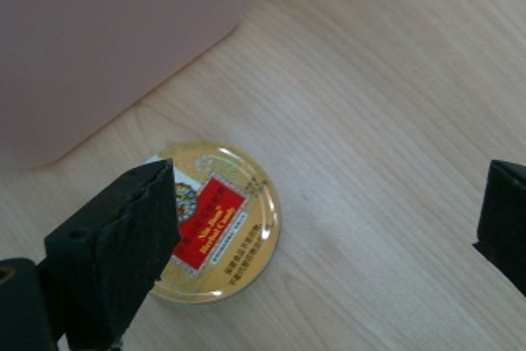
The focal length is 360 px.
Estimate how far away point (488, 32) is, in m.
0.23
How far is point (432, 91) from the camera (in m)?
0.21
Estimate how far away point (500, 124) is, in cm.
21.0
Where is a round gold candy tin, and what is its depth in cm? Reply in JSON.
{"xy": [228, 206], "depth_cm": 15.4}
